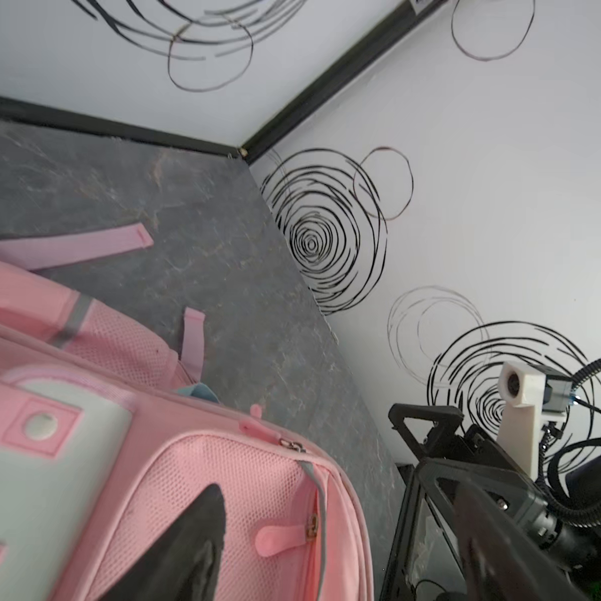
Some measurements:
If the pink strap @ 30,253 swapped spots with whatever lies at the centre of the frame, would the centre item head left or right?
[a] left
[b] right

a

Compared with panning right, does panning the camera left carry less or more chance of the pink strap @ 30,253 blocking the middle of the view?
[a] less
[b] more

b

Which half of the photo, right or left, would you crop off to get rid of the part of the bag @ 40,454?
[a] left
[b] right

a

